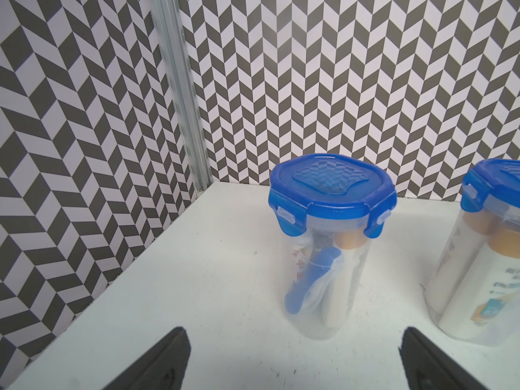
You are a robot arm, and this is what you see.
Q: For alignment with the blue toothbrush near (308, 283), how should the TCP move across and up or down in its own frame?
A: 0.018 m right, 0.039 m down
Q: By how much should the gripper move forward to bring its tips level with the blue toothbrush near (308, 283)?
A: 0.067 m
